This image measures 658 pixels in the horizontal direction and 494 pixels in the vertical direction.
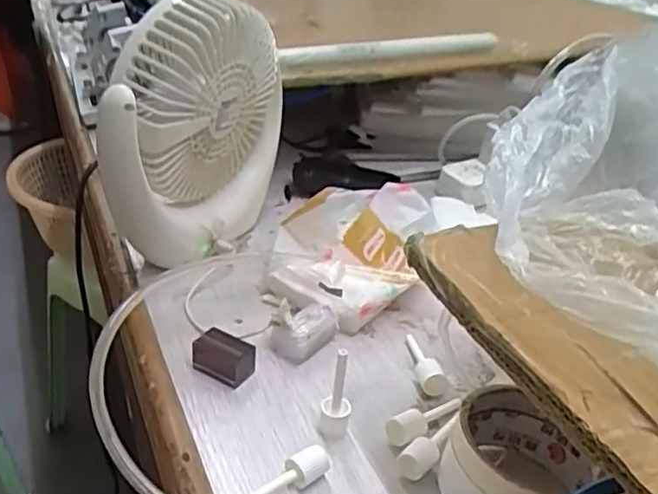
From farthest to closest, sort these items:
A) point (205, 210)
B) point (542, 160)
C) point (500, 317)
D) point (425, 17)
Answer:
point (425, 17) → point (205, 210) → point (542, 160) → point (500, 317)

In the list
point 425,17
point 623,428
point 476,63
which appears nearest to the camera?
point 623,428

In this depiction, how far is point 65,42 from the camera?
1190mm

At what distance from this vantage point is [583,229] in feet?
1.19

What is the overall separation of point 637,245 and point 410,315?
22.8 cm

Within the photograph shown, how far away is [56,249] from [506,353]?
913mm

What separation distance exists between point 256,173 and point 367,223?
13.5cm

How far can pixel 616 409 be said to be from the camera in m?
0.26

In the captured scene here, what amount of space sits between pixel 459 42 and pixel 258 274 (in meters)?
0.36

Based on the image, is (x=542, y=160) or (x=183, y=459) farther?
(x=542, y=160)

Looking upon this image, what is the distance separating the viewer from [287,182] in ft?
2.44

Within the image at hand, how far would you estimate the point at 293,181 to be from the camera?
71.5cm

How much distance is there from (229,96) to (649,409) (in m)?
0.40

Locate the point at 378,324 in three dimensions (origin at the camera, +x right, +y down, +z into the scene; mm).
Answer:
(40, 62, 532)

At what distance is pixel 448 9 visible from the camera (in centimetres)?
120.5

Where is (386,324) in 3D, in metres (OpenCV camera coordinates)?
(0.046, 0.062, 0.534)

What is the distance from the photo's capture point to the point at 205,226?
567mm

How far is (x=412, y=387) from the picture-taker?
47.0cm

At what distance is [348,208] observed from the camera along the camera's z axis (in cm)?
58.8

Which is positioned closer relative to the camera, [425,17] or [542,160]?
[542,160]

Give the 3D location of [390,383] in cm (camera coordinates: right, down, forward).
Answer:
(4.4, 9.7, 47.3)

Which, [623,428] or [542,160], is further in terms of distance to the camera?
[542,160]

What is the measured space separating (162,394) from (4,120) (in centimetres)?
250.9
